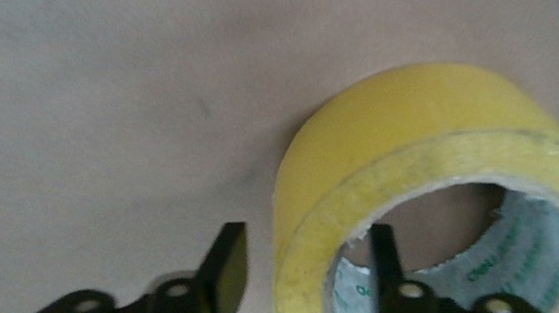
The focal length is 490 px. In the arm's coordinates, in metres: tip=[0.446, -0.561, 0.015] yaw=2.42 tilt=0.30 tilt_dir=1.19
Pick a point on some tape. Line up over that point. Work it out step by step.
Tape: at (415, 130)
Going straight down, the gripper lands at: (305, 269)
Offset right in the picture ≈ 0.029 m
Offset up in the picture ≈ 0.060 m
Picture right, in the arm's axes = (cos(yaw), sin(yaw)) = (cos(2.42), sin(2.42)) = (-0.751, 0.661)
Picture up, in the arm's axes = (-sin(yaw), cos(yaw)) = (-0.661, -0.751)
Move = offset right × picture right + offset up × picture up = 0.029 × (-0.751, 0.661) + 0.060 × (-0.661, -0.751) = (-0.061, -0.026) m
Target = tip + move = (0.446, -0.561) + (-0.061, -0.026) = (0.385, -0.587) m
Length of the move = √((-0.061)² + (-0.026)²) = 0.066 m
Lined up to begin with (within 0.02 m)? 0.066 ≥ 0.02, so no
